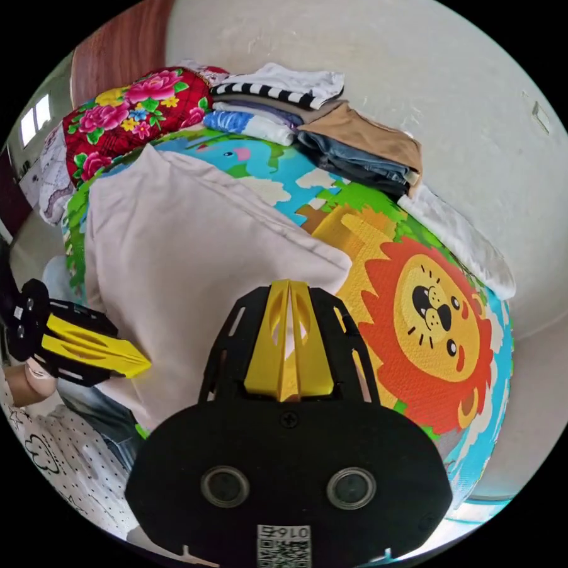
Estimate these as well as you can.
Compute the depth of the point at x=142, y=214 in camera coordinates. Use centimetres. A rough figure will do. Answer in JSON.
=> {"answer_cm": 27}
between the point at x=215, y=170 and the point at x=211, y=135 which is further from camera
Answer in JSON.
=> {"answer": "point at x=211, y=135"}
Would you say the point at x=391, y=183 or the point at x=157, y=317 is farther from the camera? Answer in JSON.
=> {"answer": "point at x=391, y=183"}
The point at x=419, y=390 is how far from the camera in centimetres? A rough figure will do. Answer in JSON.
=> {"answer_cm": 20}
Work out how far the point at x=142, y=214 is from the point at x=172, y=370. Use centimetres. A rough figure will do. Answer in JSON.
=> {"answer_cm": 30}
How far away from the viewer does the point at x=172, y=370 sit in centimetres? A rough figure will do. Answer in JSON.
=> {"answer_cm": 18}
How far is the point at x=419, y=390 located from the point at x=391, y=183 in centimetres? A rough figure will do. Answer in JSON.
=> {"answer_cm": 51}
